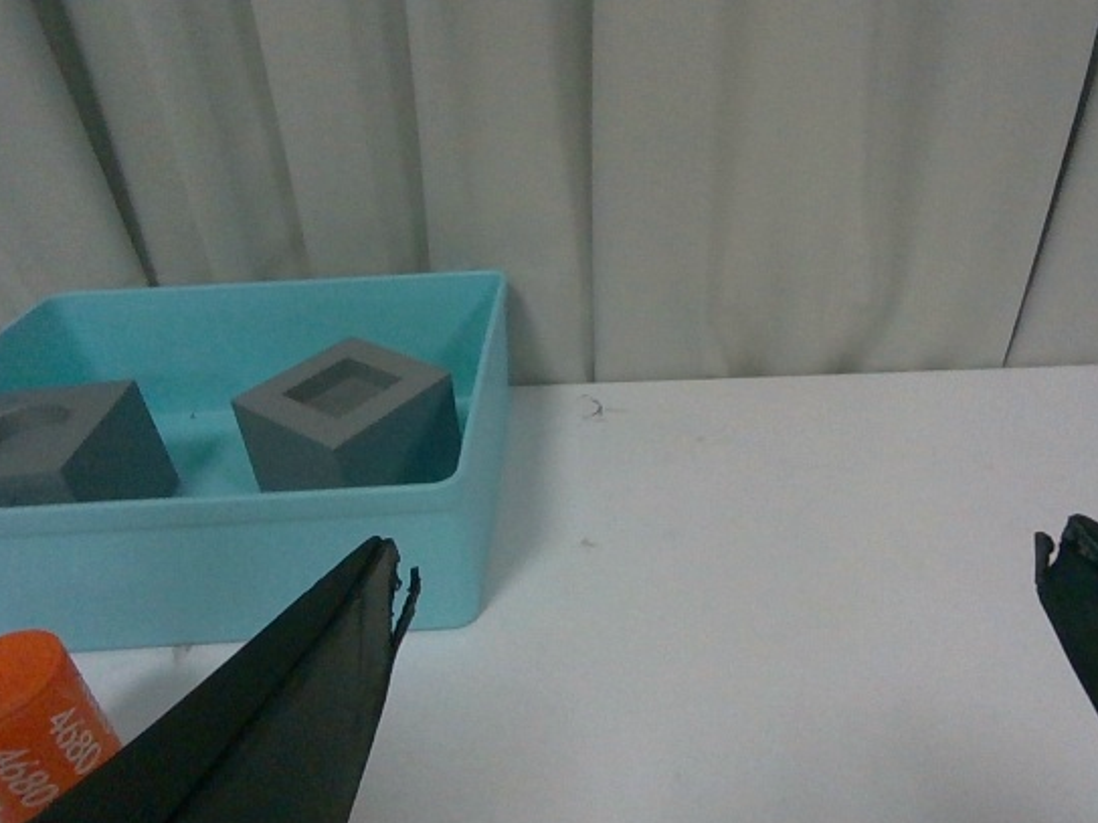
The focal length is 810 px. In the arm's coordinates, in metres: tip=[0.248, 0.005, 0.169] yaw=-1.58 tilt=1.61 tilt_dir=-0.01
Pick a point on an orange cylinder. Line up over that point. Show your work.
Orange cylinder: at (37, 718)
Where the gripper would land: below the image
Offset right in the image ≈ -0.237 m
Offset up in the image ≈ 0.126 m
Image right, in the arm's axes = (cos(yaw), sin(yaw)) = (cos(-1.58), sin(-1.58)) = (-0.009, -1.000)
Image up, in the arm's axes = (-sin(yaw), cos(yaw)) = (1.000, -0.009)
Move = offset right × image right + offset up × image up = -0.237 × (-0.009, -1.000) + 0.126 × (1.000, -0.009) = (0.128, 0.236) m
New position = tip + move = (0.248, 0.005) + (0.128, 0.236) = (0.376, 0.241) m
Length of the move = √(0.128² + 0.236²) = 0.268 m
Lined up to begin with (within 0.02 m)? 0.268 ≥ 0.02, so no
